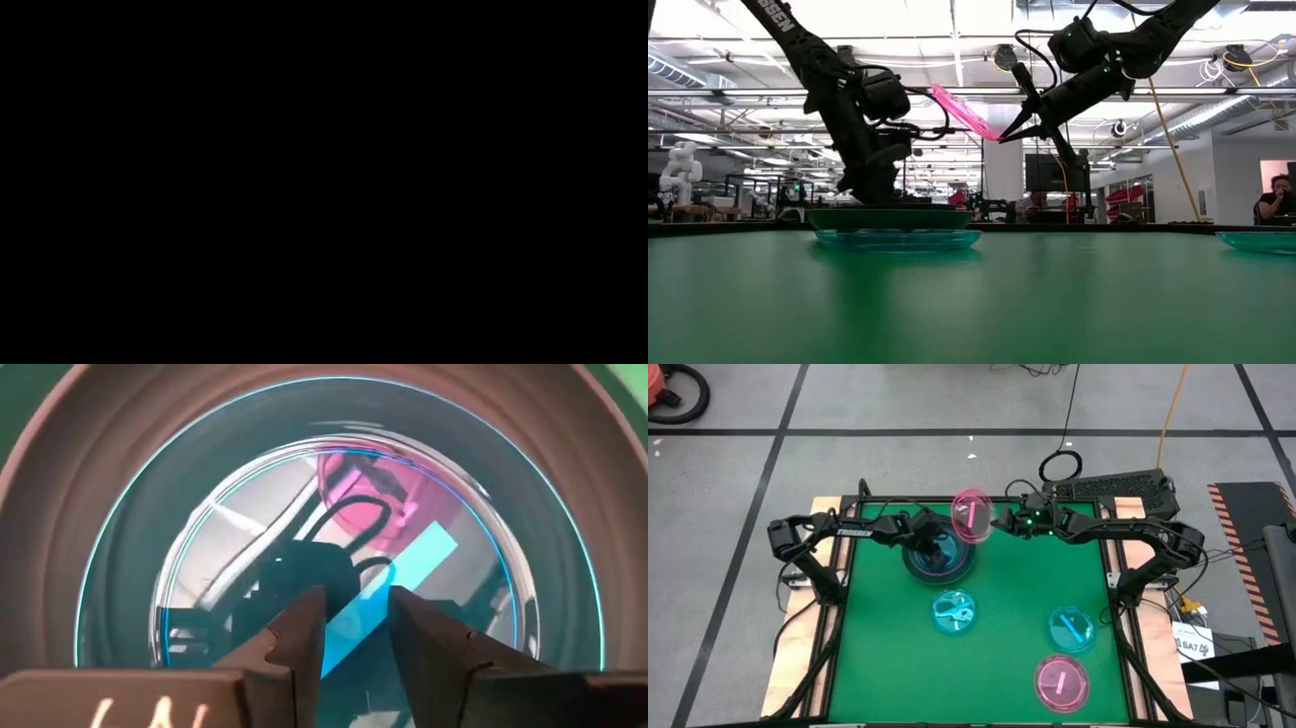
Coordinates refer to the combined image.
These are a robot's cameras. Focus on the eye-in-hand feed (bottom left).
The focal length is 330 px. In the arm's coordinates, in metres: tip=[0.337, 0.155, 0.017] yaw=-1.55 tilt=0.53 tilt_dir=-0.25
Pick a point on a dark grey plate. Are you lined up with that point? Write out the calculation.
Dark grey plate: pixel (61, 485)
Going straight down, the gripper lands at: (353, 606)
Gap right in the image: about -0.098 m
Gap up in the image: about 0.039 m
Image right, in the arm's axes = (cos(yaw), sin(yaw)) = (cos(-1.55), sin(-1.55)) = (0.021, -1.000)
Image up, in the arm's axes = (-sin(yaw), cos(yaw)) = (1.000, 0.021)
Move = gap right * image right + gap up * image up = -0.098 * (0.021, -1.000) + 0.039 * (1.000, 0.021) = (0.037, 0.099) m
Goal = tip + move = (0.337, 0.155) + (0.037, 0.099) = (0.374, 0.254) m
Length of the move = sqrt(0.037^2 + 0.099^2) = 0.106 m
Lined up (within 0.02 m)? 0.106 >= 0.02, so no
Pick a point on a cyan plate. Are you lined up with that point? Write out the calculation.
Cyan plate: pixel (203, 546)
Going straight down, the gripper lands at: (353, 606)
Gap right in the image: about -0.054 m
Gap up in the image: about 0.021 m
Image right, in the arm's axes = (cos(yaw), sin(yaw)) = (cos(-1.55), sin(-1.55)) = (0.021, -1.000)
Image up, in the arm's axes = (-sin(yaw), cos(yaw)) = (1.000, 0.021)
Move = gap right * image right + gap up * image up = -0.054 * (0.021, -1.000) + 0.021 * (1.000, 0.021) = (0.020, 0.054) m
Goal = tip + move = (0.337, 0.155) + (0.020, 0.054) = (0.357, 0.209) m
Length of the move = sqrt(0.020^2 + 0.054^2) = 0.058 m
Lined up (within 0.02 m)? 0.058 >= 0.02, so no
